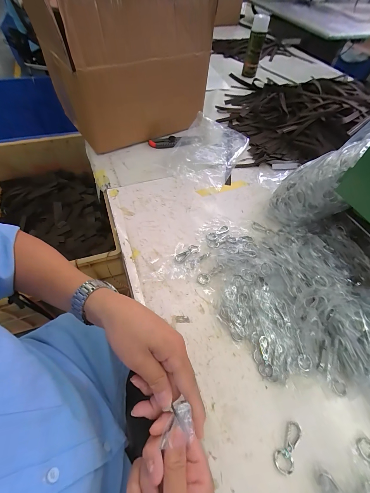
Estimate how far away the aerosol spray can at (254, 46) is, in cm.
91.3
